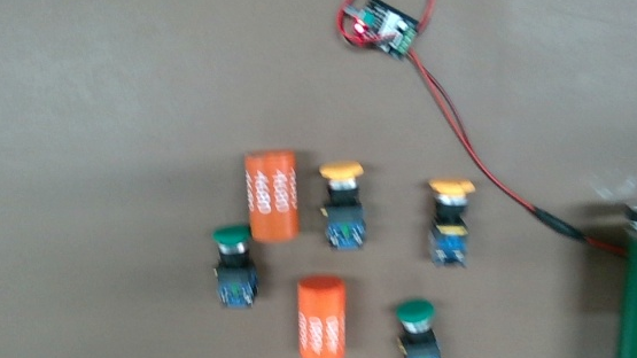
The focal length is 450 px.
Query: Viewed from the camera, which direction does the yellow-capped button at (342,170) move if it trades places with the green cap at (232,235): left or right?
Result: left
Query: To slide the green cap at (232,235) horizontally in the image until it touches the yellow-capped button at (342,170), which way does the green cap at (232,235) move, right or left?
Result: right
